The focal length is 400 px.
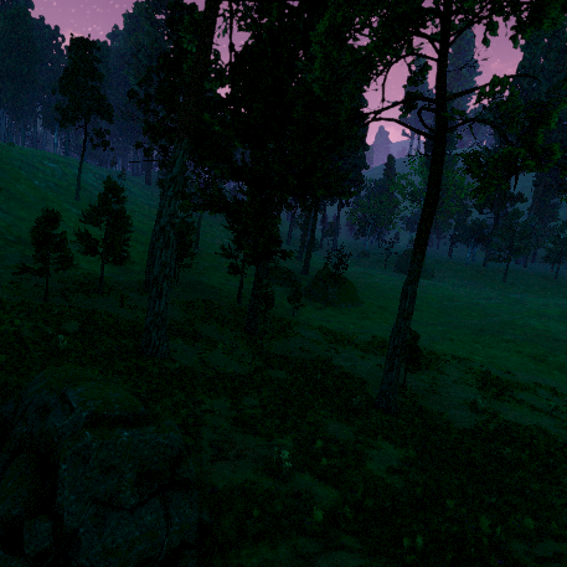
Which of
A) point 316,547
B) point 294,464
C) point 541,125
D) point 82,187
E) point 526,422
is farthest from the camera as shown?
point 82,187

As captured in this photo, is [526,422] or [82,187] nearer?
[526,422]

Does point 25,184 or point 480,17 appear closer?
point 480,17

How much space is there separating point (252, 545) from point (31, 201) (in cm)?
5540

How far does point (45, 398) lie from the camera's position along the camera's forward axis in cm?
848

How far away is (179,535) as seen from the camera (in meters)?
7.48

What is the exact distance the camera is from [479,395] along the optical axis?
2787 cm

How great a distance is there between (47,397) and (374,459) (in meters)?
10.3

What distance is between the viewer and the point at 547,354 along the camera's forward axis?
40.5 metres

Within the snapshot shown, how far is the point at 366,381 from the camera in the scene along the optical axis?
2515 centimetres

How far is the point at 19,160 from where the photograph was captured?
63696mm

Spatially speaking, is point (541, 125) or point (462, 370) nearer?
point (541, 125)

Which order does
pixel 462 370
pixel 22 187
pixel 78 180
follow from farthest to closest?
pixel 78 180 → pixel 22 187 → pixel 462 370

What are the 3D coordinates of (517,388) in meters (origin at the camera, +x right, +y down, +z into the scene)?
(16.48, 7.35, 30.78)

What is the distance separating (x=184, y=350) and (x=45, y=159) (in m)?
68.8

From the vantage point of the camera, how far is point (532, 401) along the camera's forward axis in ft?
94.1

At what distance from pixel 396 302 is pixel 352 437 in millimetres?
42678

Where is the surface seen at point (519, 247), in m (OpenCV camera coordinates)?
(43.19, -7.02, 78.20)

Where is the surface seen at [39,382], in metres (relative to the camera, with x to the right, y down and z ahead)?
(-6.24, 2.52, 9.72)

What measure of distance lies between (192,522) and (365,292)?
5305 cm

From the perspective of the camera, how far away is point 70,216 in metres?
52.7

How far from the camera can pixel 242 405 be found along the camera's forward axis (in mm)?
15835

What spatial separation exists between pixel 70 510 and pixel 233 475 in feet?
16.8
